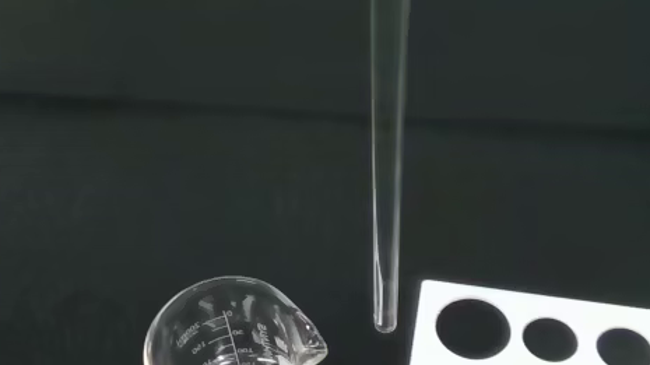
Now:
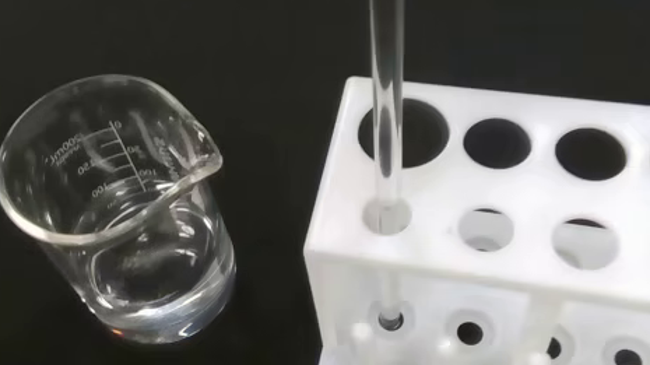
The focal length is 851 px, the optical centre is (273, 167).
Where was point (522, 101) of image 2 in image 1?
[566, 304]
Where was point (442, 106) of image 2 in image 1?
[502, 307]
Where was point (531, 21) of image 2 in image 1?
[554, 220]
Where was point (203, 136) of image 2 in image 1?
[309, 328]
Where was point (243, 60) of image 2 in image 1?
[311, 247]
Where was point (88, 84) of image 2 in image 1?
[214, 281]
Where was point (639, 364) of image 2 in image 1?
out of view
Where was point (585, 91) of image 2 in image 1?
[604, 282]
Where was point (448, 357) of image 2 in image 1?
out of view
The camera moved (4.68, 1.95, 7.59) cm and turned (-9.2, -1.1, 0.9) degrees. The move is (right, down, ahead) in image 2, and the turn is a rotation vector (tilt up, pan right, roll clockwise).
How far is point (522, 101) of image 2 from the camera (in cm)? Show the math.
Same point in image 1: (566, 304)
Lens distortion: small
With the camera's turn undone = (566, 304) rotated by (9.2, 1.1, -0.9) degrees = (582, 162)
Shift in y = 162 - 101 = 61 px
Pixels from centre = 162 - 167 = -5 px
Depth = (focal length * move down - pixels from centre * move ahead) / shift = (851 * 1.95 - (-5) * 7.59) / 61 = (1659.45 - (-37.95)) / 61 = 1697.4 / 61 = 27.8 cm
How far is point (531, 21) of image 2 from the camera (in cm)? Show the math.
Same point in image 1: (554, 220)
Lens distortion: small
With the camera's turn undone = (554, 220) rotated by (9.2, 1.1, -0.9) degrees = (573, 78)
Shift in y = 78 - 21 = 57 px
Pixels from centre = 78 - 167 = -89 px
Depth = (focal length * move down - pixels from centre * move ahead) / shift = (851 * 1.95 - (-89) * 7.59) / 57 = (1659.45 - (-675.51)) / 57 = 2334.96 / 57 = 41.0 cm
